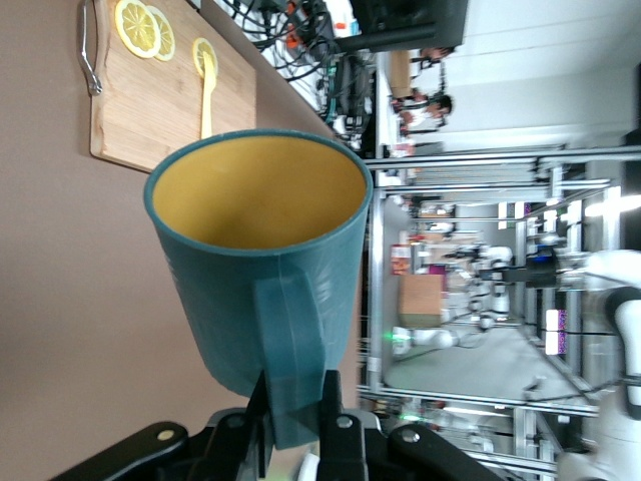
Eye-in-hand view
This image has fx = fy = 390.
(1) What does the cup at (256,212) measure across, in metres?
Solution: ~0.064 metres.
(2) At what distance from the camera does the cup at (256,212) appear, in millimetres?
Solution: ~181 millimetres.
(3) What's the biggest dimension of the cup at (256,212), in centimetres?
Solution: ~11.0 centimetres.
